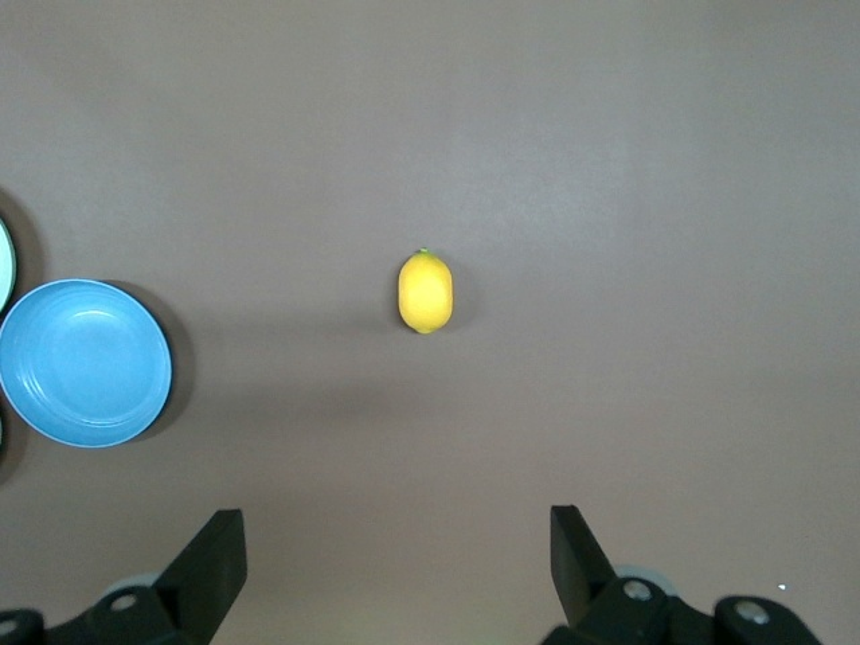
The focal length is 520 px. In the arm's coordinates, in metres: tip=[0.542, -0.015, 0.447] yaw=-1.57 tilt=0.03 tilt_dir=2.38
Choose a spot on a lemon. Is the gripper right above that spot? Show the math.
Lemon: pixel (426, 292)
Where the gripper would land: (426, 328)
Gap right in the image ≈ 0.001 m
Gap up in the image ≈ 0.041 m
Image right, in the arm's axes = (cos(yaw), sin(yaw)) = (cos(-1.57), sin(-1.57)) = (0.001, -1.000)
Image up, in the arm's axes = (-sin(yaw), cos(yaw)) = (1.000, 0.001)
Move = gap right × image right + gap up × image up = 0.001 × (0.001, -1.000) + 0.041 × (1.000, 0.001) = (0.041, -0.001) m
New position = tip + move = (0.542, -0.015) + (0.041, -0.001) = (0.583, -0.016) m
Distance to move = √(0.041² + (-0.001)²) = 0.041 m
Lined up (within 0.02 m)? 0.041 ≥ 0.02, so no
